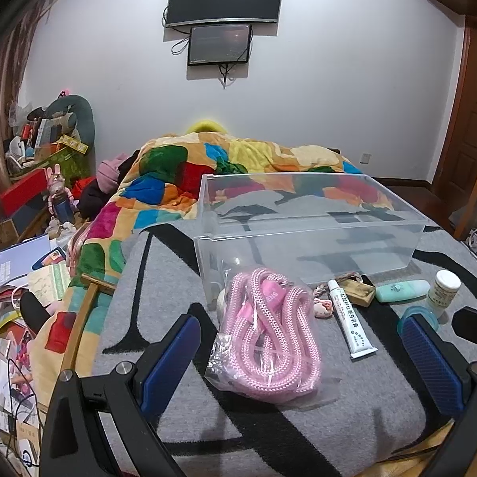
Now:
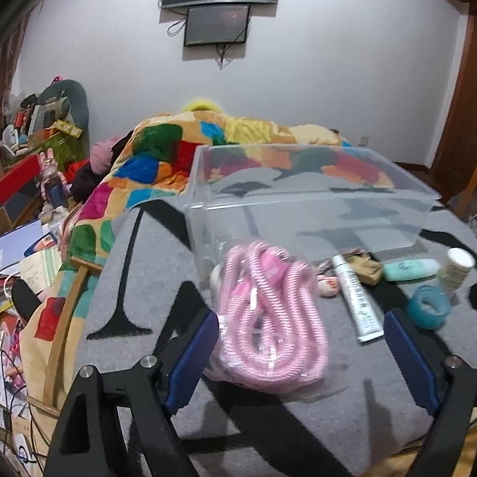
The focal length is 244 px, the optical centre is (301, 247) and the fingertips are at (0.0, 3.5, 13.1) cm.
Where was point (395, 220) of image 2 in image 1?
[390, 243]
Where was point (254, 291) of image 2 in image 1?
[256, 314]
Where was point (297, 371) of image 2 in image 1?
[293, 383]
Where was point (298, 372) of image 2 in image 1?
[294, 384]
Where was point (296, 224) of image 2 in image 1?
[296, 250]
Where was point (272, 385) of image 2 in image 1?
[270, 395]
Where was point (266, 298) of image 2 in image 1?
[267, 320]
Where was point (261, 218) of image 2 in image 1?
[264, 247]
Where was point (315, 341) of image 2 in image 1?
[310, 357]
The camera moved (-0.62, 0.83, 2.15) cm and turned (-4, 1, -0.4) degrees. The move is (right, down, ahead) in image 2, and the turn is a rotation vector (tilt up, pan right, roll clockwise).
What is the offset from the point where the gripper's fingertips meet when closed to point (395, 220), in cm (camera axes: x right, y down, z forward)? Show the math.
Match in image 1: (390, 243)
Lens distortion: too large to triangulate
Depth by eye ≈ 24.0 cm
Right of the camera ≈ 9.8 cm
Down from the camera ≈ -2.8 cm
From the fingertips = (right, down, depth) − fingertips = (9.8, -2.8, 24.0) − (0.0, 3.5, 13.1) = (9.8, -6.3, 10.9) cm
If I closed now, would that point be between the fingertips? no
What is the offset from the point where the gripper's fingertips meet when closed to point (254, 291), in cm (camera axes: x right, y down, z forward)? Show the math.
Match in image 1: (256, 314)
Lens distortion: small
Corrected for the turn = (256, 314) rotated by (4, -1, 0.4) degrees = (252, 296)
Shift in y = 296 − 291 = 5 px, too small to triangulate
Depth by eye ≈ 15.7 cm
Right of the camera = (x − centre x) × depth / focal length = (254 − 301) × 15.7 / 244 = -3.0 cm
Down from the camera = (y − centre y) × depth / focal length = (291 − 247) × 15.7 / 244 = 2.8 cm
From the fingertips = (right, down, depth) − fingertips = (-3.0, 2.8, 15.7) − (0.0, 3.5, 13.1) = (-3.0, -0.7, 2.6) cm
If I closed now, would that point be between the fingertips? no
